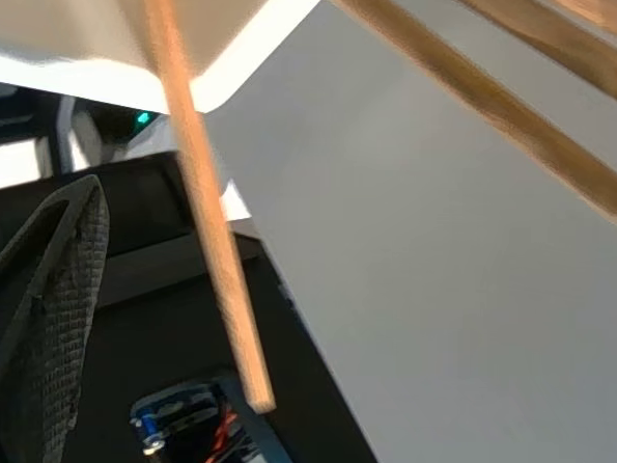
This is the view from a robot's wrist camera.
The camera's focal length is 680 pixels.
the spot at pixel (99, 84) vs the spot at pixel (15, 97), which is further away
The spot at pixel (15, 97)
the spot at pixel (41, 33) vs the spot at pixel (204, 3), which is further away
The spot at pixel (204, 3)
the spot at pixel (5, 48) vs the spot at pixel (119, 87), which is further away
The spot at pixel (119, 87)
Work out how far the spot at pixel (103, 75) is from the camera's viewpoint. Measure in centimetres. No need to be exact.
15 centimetres
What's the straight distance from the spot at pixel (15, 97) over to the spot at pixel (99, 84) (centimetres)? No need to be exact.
58 centimetres
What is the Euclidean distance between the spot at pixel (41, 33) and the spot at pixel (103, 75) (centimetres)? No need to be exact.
2 centimetres
